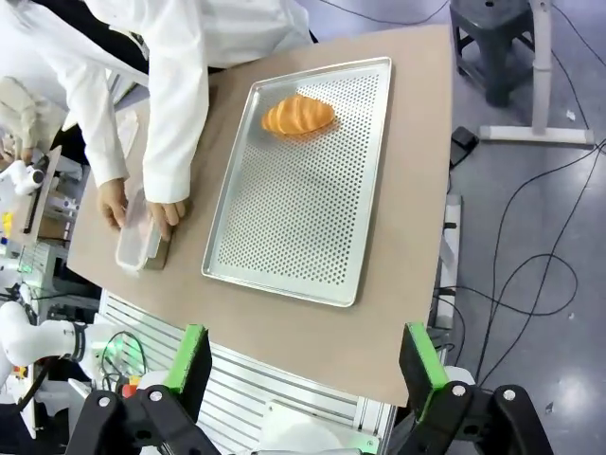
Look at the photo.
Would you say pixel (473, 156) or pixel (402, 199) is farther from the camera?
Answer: Pixel (473, 156).
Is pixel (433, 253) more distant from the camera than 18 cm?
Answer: Yes.
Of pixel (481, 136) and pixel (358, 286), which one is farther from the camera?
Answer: Pixel (481, 136).
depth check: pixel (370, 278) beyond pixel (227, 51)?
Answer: No.
